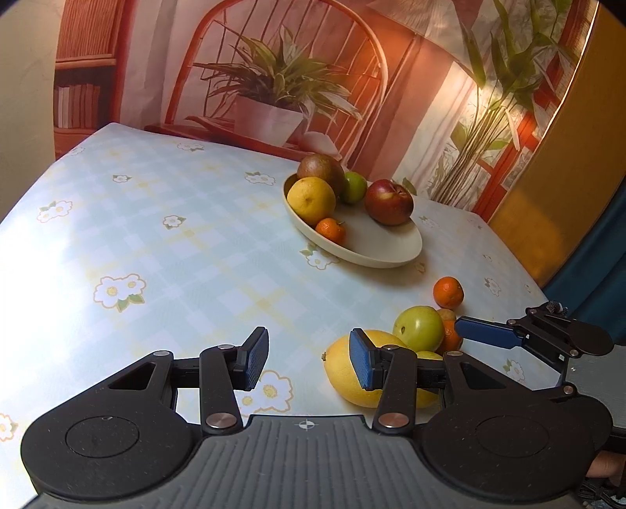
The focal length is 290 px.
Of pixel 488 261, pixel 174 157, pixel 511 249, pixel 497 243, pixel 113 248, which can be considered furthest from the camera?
pixel 511 249

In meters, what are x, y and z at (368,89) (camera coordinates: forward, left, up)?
(0.483, -0.116, 0.325)

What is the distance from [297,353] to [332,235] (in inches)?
5.04

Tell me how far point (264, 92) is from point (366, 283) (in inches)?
15.77

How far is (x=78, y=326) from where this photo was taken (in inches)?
6.02

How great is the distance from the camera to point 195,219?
0.907 feet

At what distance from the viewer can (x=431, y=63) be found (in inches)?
17.50

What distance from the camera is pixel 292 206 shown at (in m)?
0.299

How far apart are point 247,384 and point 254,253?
0.183 m

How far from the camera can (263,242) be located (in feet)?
0.932

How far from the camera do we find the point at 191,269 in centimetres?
22.9

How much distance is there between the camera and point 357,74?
1.512 feet

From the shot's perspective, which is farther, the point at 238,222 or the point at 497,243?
the point at 497,243

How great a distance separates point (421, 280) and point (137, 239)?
302 mm

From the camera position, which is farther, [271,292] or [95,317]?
[271,292]

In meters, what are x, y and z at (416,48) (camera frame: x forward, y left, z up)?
(0.422, -0.208, 0.404)

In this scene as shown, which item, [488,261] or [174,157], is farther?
[488,261]

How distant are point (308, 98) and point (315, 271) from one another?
0.375m

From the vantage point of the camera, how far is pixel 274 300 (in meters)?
0.235

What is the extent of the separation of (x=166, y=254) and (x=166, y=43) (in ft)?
1.389

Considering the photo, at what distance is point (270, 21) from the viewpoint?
1.229 ft

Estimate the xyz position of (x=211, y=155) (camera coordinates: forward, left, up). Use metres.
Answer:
(0.390, 0.138, 0.152)

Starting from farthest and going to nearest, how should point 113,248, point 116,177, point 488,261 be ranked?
1. point 488,261
2. point 116,177
3. point 113,248
